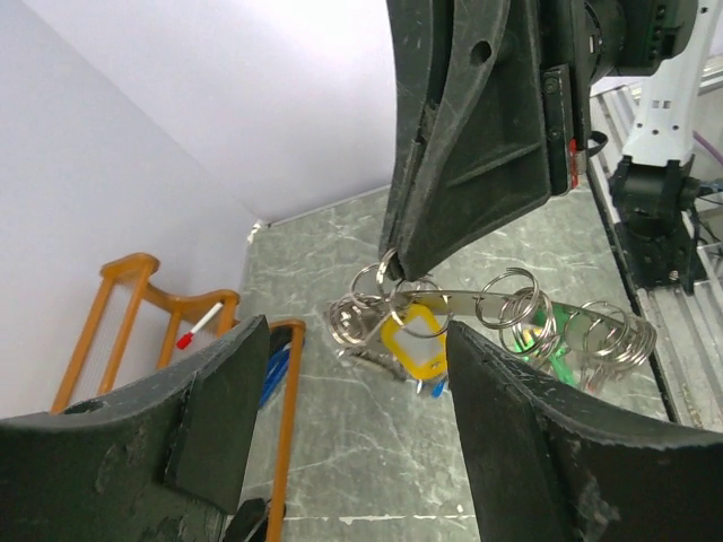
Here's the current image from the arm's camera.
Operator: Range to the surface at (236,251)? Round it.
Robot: Close to 1.00 metres.
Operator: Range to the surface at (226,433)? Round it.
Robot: Close to 0.11 metres.
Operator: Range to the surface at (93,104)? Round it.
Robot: Close to 0.73 metres.
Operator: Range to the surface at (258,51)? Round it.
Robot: Close to 0.72 metres.
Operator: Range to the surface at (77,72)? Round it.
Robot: Close to 0.72 metres.
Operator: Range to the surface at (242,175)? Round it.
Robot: Close to 0.96 metres.
